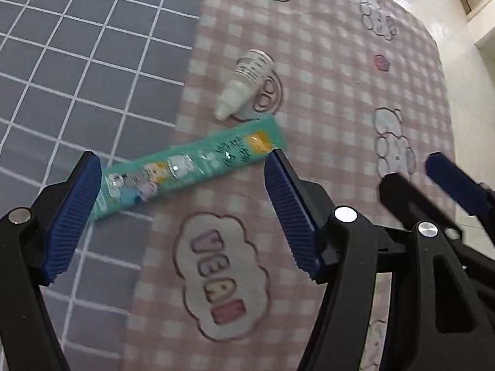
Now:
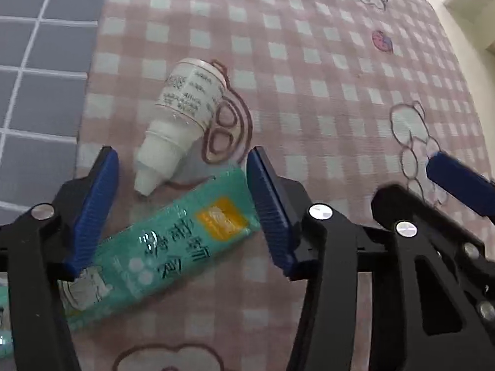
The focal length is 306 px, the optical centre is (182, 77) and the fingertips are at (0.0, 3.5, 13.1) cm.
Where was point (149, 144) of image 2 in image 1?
[228, 91]
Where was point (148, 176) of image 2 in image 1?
[224, 109]
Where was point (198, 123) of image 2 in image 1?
[256, 85]
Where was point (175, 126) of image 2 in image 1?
[243, 84]
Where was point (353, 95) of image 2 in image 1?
[351, 93]
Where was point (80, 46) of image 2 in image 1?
[186, 30]
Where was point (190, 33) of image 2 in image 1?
[254, 34]
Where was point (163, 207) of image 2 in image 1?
[227, 129]
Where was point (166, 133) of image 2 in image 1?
[238, 87]
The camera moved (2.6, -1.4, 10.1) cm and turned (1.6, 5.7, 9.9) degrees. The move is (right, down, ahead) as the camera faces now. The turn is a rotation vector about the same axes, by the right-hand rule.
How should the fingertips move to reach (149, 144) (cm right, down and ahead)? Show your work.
Same point in image 1: (228, 91)
Lens distortion: small
Corrected for the turn = (228, 91) rotated by (-1.6, -5.7, -9.9) degrees = (200, 94)
Parallax in x = 200 - 149 = 51 px
Pixels from centre = 200 - 182 = 18 px
Depth = (focal length × move right - pixels from centre × move ahead) / parallax = (306 × 2.6 - 18 × 10.1) / 51 = (795.6 - 181.8) / 51 = 613.8 / 51 = 12.0 cm
Right of the camera = (x - centre x) × depth / focal length = (149 - 182) × 12.0 / 306 = -1.3 cm
Down from the camera = (y - centre y) × depth / focal length = (144 - 77) × 12.0 / 306 = 2.6 cm
Offset = (right, down, depth) - fingertips = (-1.3, 2.6, 12.0) - (0.0, 3.5, 13.1) = (-1.3, -0.9, -1.1) cm
Would closing now pinch that exact spot? maybe
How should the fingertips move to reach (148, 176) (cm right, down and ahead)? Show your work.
Same point in image 1: (224, 109)
Lens distortion: small
Corrected for the turn = (224, 109) rotated by (-1.6, -5.7, -9.9) degrees = (199, 112)
Parallax in y = 112 - 176 = -64 px
Pixels from centre = 112 - 77 = 35 px
Depth = (focal length × move down - pixels from centre × move ahead) / parallax = (306 × (-1.4) - 35 × 10.1) / (-64) = (-428.4 - 353.5) / (-64) = -781.9 / (-64) = 12.2 cm
Right of the camera ≈ -1.4 cm
Down from the camera ≈ 4.1 cm
Offset = (right, down, depth) - fingertips = (-1.4, 4.1, 12.2) - (0.0, 3.5, 13.1) = (-1.4, 0.6, -0.9) cm
Would closing now pinch that exact spot? yes
